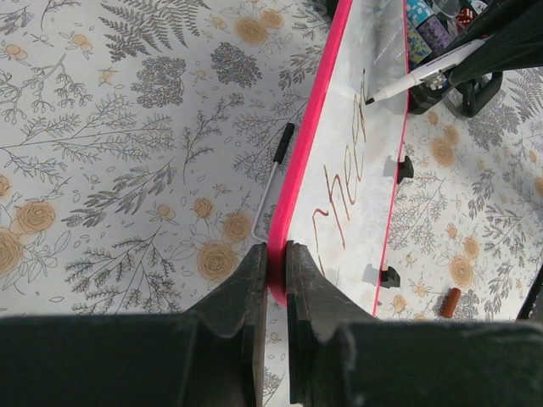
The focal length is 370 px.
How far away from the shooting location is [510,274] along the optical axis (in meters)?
0.50

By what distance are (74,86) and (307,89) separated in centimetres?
25.9

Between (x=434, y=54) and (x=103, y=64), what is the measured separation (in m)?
0.42

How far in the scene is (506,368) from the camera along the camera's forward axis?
0.03 m

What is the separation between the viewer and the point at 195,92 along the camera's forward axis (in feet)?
1.32

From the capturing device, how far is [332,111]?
0.18 m

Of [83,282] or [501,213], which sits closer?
[83,282]

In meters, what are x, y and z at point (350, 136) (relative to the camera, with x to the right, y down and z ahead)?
(0.050, -0.042, 0.226)

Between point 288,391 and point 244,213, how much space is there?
7.08 inches

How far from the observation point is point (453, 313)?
17.25 inches

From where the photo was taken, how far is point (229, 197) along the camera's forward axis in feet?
1.26

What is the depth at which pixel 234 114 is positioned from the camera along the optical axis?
1.353 feet

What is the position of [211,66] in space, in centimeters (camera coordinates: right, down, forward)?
(-6.8, -15.7, 42.0)

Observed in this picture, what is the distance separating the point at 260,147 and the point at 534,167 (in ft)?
1.63

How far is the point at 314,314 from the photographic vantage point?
0.247ft

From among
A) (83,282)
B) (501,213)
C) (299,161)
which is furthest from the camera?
(501,213)

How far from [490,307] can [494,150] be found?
0.828ft

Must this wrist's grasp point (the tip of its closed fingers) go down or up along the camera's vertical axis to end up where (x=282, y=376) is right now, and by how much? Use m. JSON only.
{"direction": "down", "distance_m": 0.147}

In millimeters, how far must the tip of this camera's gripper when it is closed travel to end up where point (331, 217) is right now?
58

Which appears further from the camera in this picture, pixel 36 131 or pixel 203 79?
pixel 203 79

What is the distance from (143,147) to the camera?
365 millimetres

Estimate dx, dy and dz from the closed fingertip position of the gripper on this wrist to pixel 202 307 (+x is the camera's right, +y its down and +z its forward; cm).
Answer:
(-2.0, 0.3, -6.7)

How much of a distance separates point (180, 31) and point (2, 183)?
241 millimetres

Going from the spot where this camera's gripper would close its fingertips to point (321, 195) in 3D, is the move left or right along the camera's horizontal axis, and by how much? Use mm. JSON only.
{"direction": "right", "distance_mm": 20}

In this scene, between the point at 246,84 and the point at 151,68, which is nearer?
the point at 151,68

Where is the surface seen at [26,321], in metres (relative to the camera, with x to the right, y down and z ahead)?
(-0.023, 0.011, 0.035)

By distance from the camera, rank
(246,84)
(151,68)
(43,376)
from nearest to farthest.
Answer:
(43,376)
(151,68)
(246,84)
